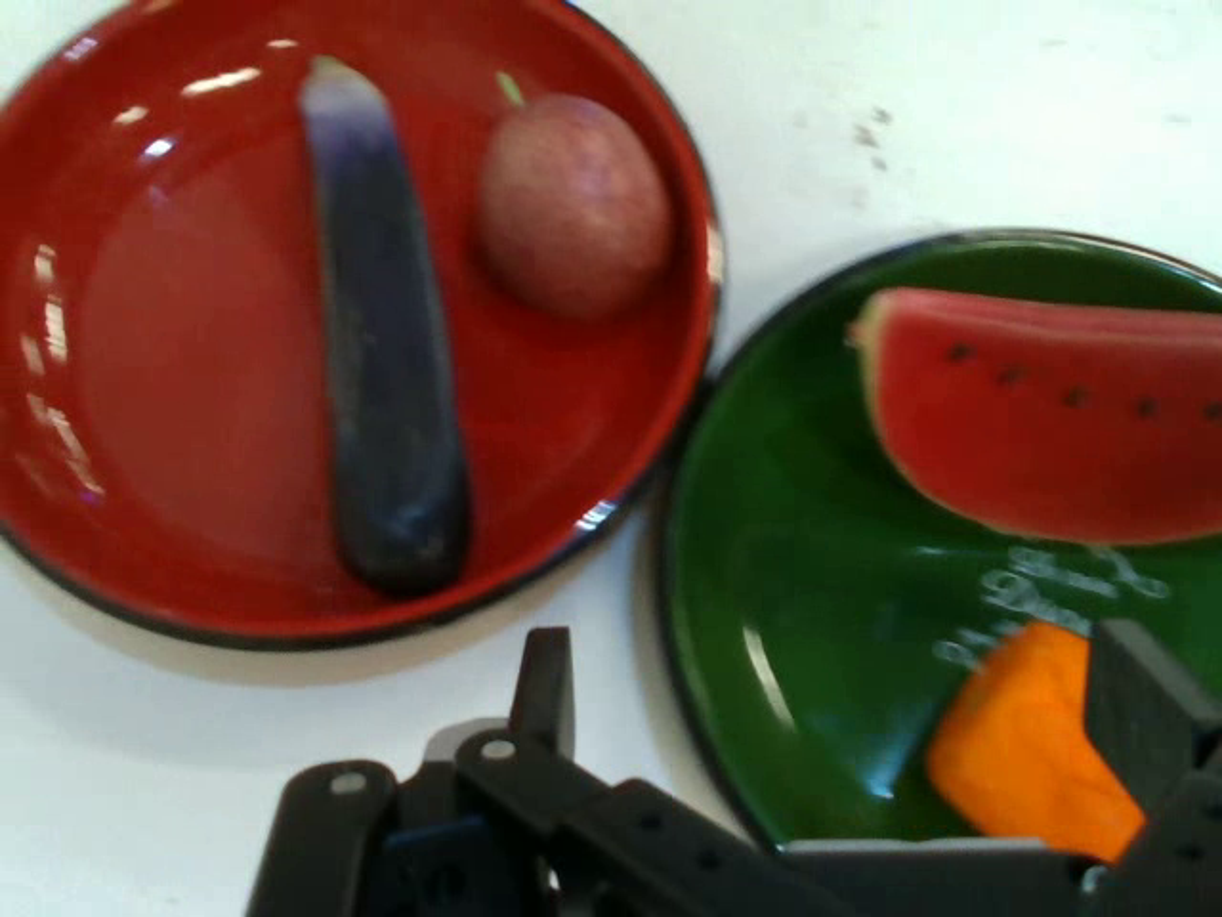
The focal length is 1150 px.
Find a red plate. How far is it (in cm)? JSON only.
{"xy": [163, 411], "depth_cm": 36.9}
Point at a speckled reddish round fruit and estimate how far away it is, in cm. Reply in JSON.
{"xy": [575, 205], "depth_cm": 33.2}
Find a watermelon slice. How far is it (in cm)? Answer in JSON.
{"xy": [1041, 419], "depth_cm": 29.9}
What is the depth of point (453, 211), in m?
0.395
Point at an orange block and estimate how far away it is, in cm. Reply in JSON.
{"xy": [1012, 759], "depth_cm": 27.9}
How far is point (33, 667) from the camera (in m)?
0.342
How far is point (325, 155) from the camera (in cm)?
36.8
